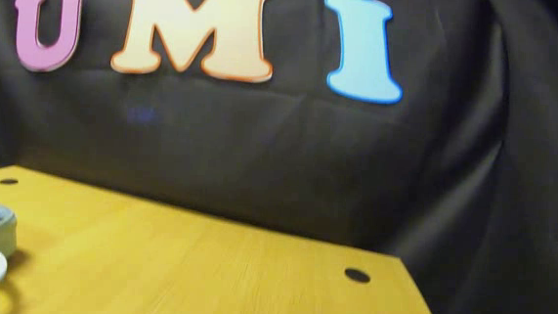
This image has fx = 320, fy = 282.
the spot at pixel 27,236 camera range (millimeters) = 389
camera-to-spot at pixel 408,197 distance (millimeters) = 756
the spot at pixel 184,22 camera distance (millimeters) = 675
